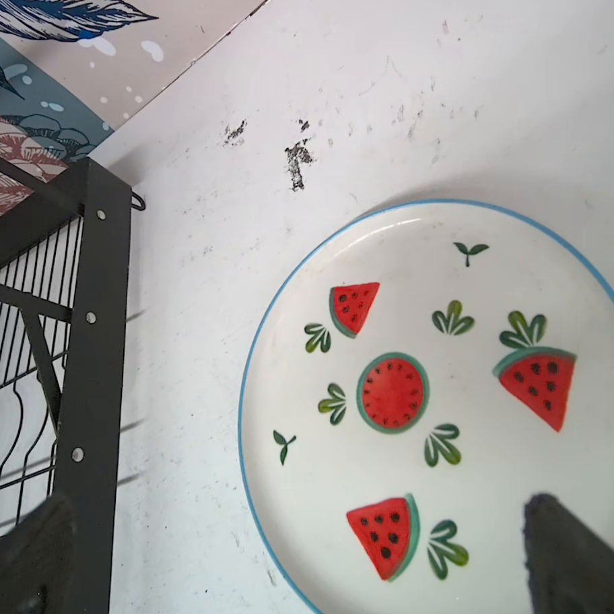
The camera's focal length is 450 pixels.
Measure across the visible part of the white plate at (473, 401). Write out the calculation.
Real size ≈ 20.3 cm
Edges: (290, 583), (600, 276)
Size in the image = √((600 − 290)² + (583 − 276)²) = 436 px
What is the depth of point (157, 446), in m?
0.342
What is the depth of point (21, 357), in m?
0.444
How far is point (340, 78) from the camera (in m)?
0.387
